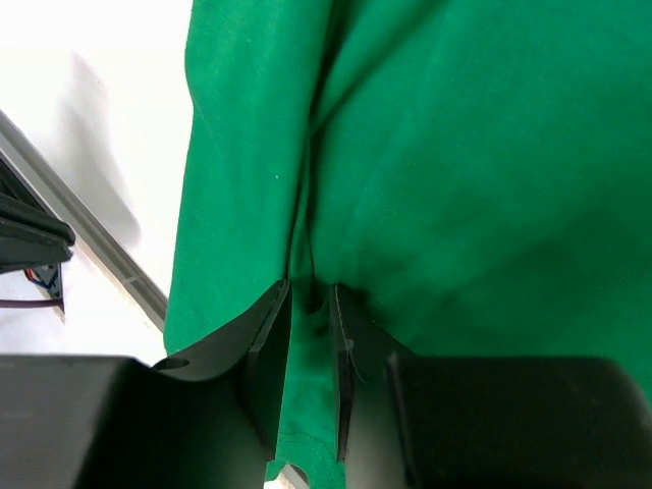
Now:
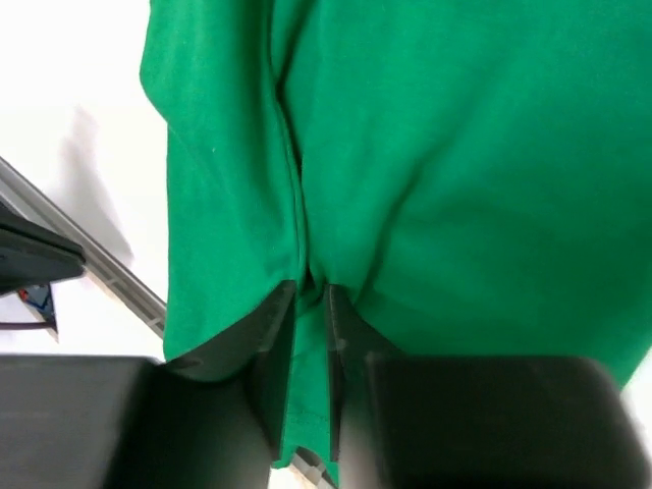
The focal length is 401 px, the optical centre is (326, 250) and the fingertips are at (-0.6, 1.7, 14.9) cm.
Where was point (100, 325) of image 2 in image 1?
[104, 313]
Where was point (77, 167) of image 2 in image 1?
[83, 142]
